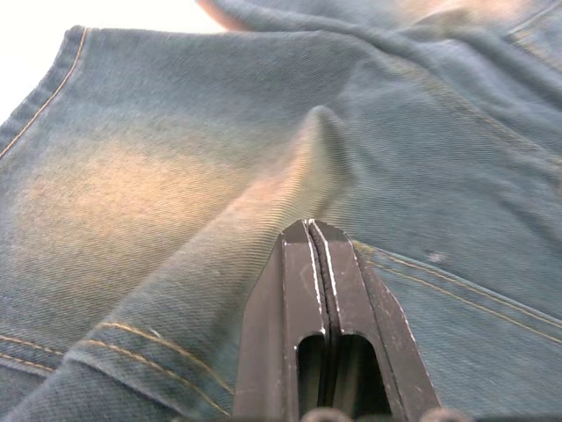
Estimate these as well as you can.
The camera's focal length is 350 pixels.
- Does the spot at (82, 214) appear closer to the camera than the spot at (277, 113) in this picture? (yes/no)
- yes
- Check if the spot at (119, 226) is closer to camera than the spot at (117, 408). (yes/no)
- no
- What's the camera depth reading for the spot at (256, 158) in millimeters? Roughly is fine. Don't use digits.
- one hundred thirty-three millimetres
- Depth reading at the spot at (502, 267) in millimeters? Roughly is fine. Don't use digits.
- one hundred twenty millimetres
